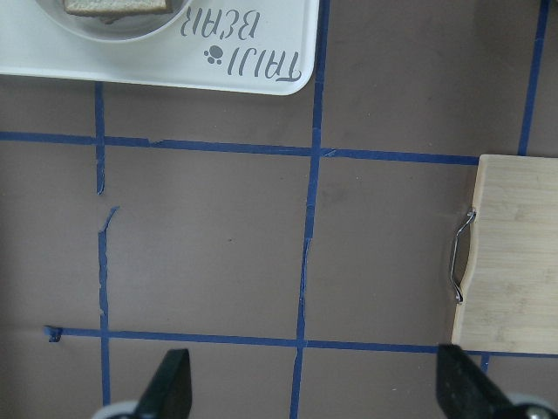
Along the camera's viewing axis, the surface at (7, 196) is 47 centimetres out.
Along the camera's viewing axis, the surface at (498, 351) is 49 centimetres out.
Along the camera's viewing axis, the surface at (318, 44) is 44 centimetres out.
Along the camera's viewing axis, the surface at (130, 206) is 47 centimetres out.
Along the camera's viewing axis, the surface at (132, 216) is 47 centimetres out.
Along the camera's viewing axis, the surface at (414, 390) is 52 centimetres out.
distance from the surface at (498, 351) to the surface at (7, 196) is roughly 61 centimetres
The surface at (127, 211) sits 47 centimetres from the camera.
